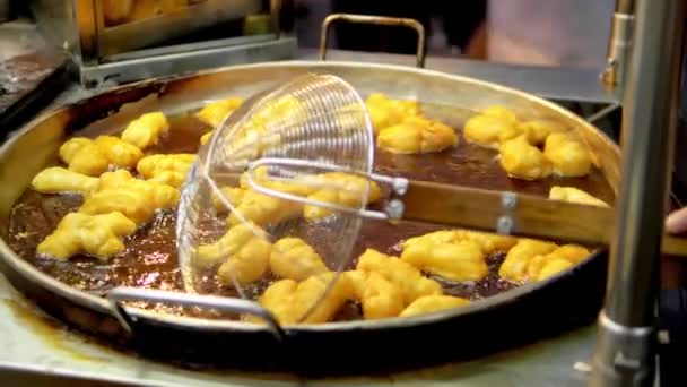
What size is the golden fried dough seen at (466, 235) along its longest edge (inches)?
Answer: I'd say 3.9 inches.
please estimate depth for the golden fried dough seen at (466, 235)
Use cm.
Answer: Around 122.0 centimeters.
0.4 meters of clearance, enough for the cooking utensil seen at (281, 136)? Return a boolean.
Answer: True
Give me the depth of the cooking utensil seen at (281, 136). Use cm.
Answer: It's 118.4 centimeters away.
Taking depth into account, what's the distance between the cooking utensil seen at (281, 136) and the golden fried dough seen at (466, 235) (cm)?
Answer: Somewhere around 18.3 centimeters.
